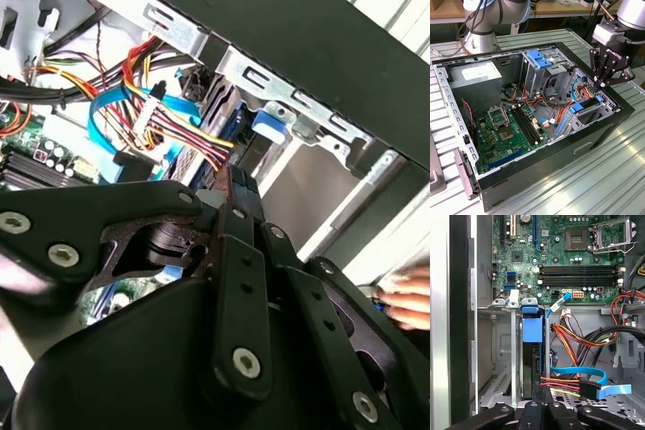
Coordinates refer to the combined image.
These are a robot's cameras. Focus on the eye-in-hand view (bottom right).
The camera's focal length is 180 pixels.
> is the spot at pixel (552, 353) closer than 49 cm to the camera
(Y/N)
Y
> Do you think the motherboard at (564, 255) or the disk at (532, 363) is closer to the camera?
the disk
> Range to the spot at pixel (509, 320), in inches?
13.8 in
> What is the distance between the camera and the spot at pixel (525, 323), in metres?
0.196 m
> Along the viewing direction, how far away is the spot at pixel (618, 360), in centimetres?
30.1 cm
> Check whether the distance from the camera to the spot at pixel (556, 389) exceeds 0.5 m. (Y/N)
N
